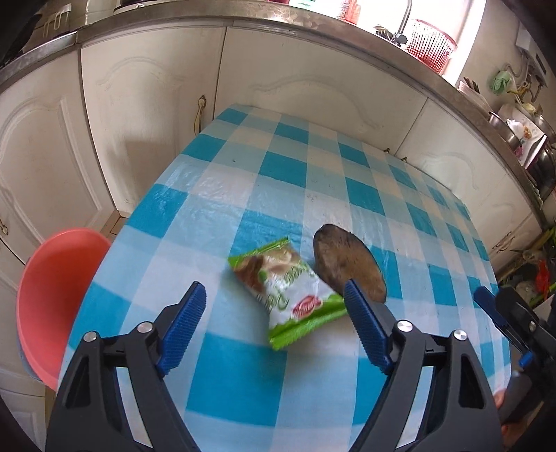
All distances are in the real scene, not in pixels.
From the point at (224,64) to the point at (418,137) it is 0.426m.
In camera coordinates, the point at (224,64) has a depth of 0.302m.
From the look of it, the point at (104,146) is 0.451m from the camera.
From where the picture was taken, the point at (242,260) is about 0.147m away.
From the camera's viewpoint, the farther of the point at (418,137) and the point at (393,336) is the point at (418,137).
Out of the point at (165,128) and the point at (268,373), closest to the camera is the point at (268,373).
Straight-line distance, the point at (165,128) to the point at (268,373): 0.509m.
